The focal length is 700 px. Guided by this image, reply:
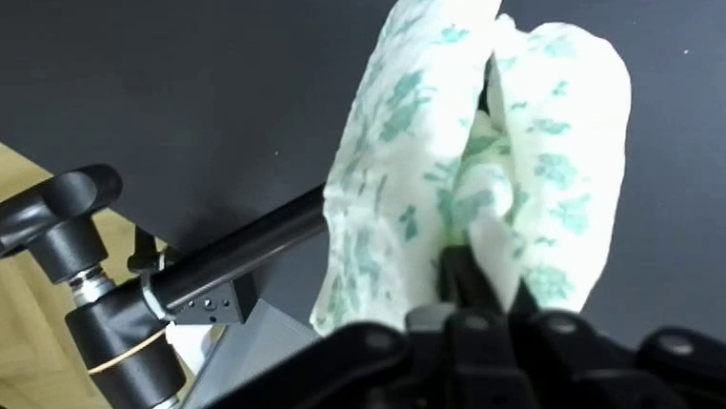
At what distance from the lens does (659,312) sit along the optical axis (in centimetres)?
51.9

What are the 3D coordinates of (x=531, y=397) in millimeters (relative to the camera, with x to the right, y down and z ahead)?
(24, 27, 99)

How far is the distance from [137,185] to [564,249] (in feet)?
1.490

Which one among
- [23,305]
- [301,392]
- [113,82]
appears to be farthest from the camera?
[23,305]

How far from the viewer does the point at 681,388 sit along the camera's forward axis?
0.375 feet

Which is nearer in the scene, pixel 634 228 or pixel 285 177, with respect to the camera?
pixel 634 228

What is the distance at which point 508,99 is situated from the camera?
188 millimetres

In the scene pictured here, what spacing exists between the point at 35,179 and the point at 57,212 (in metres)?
1.369

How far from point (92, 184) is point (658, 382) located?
268 mm

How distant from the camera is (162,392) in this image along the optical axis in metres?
0.329

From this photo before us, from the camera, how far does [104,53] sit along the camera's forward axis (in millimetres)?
520

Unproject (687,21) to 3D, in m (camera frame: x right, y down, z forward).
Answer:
(0.196, -0.111, 0.428)

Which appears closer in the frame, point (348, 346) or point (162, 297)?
point (348, 346)

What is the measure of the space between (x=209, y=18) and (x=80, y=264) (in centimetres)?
23.1

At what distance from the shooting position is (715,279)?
1.637 ft

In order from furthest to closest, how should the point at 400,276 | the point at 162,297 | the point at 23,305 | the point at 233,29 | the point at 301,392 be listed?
the point at 23,305 → the point at 233,29 → the point at 162,297 → the point at 400,276 → the point at 301,392

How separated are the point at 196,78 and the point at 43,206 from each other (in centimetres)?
23.5

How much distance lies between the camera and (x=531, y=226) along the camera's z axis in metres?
0.176

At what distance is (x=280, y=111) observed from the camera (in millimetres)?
510

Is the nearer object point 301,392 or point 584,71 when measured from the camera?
point 301,392

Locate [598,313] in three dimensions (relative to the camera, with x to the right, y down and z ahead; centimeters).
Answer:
(17.8, 8.2, 53.0)

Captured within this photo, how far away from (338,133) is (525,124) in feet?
1.090

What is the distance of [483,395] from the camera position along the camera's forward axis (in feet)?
0.322
